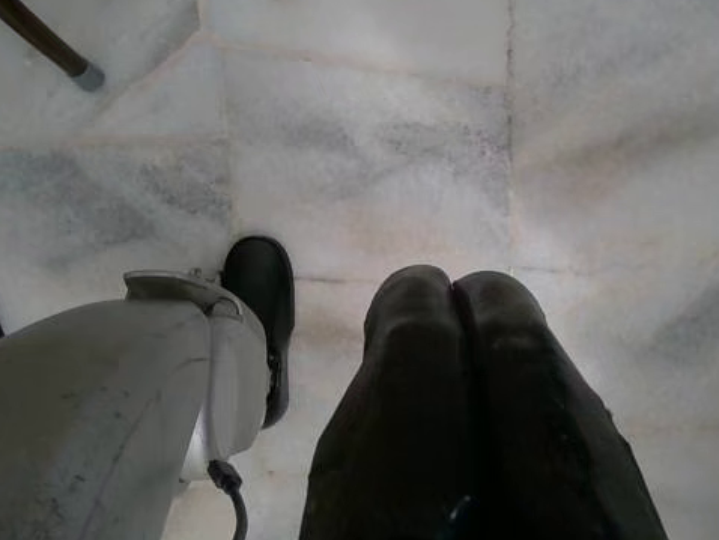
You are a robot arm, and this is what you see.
Tell me the distance from the viewpoint to the surface at (112, 2). No need to be exact.

60 cm

Say how far the surface at (581, 128) is from the surface at (295, 251). No need to be exact.

32 cm

Of the surface at (581, 128) and the surface at (656, 524), which one is farther from the camera?

the surface at (581, 128)

I want the one farther from the camera, the surface at (543, 342) or the surface at (295, 251).

the surface at (295, 251)

What's the camera's distance to the surface at (572, 136)? No need to be exact.

61 cm

Does the surface at (266, 12) fall at a range of less than 26 cm from the camera?

no

Calculate the distance from the surface at (112, 2) to the surface at (266, 12). No need to be exact.

14 cm

